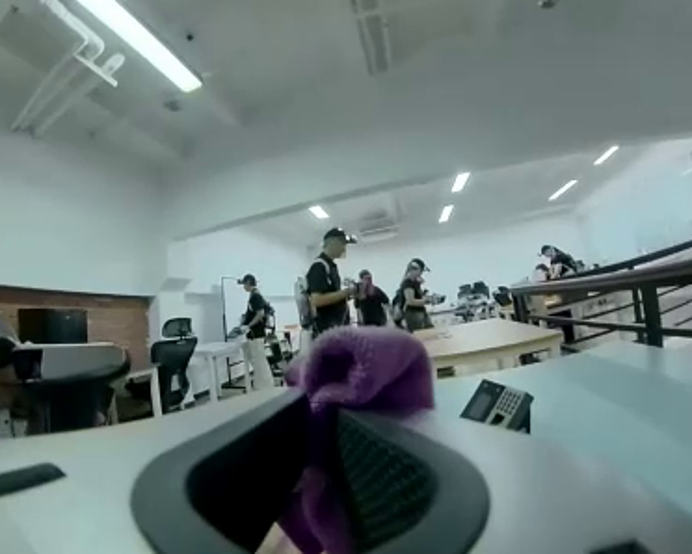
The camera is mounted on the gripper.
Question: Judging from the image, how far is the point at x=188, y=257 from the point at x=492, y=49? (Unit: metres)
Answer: 4.37

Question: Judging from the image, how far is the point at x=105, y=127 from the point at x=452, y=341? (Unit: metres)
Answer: 3.92

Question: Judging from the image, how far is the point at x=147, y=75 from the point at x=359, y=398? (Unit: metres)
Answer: 3.11

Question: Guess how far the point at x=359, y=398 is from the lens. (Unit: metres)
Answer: 0.09

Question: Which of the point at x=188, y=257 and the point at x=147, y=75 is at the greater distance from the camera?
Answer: point at x=188, y=257

